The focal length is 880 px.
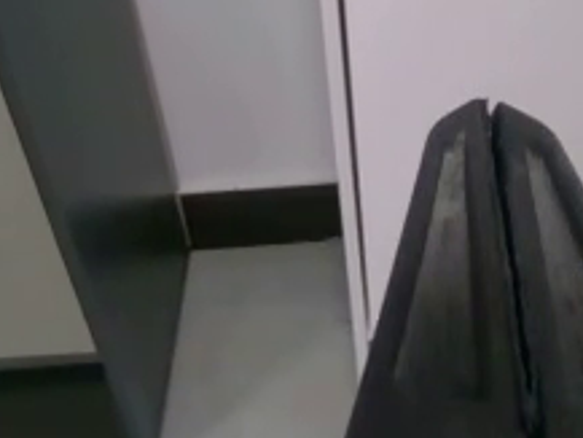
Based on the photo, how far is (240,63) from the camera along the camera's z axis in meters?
0.717

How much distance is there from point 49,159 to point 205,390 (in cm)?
29.0

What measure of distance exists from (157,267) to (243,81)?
0.533ft

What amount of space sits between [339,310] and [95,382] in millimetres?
200

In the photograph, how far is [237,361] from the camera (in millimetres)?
732

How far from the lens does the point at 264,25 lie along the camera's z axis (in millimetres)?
694

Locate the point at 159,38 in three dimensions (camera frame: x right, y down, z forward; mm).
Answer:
(-102, -141, 703)

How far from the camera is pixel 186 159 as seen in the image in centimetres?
77.8

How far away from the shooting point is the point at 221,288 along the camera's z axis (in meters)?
0.783

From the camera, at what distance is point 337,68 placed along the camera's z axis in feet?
1.449

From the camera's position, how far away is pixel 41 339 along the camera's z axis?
57.5 cm

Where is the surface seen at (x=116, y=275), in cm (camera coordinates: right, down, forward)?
(-11.2, 3.6, 60.2)

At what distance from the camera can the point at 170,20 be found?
0.692 metres

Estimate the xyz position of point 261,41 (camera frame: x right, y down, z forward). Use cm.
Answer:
(-2.3, -14.0, 70.3)

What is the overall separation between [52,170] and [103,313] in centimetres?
11.4

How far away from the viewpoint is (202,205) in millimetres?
801
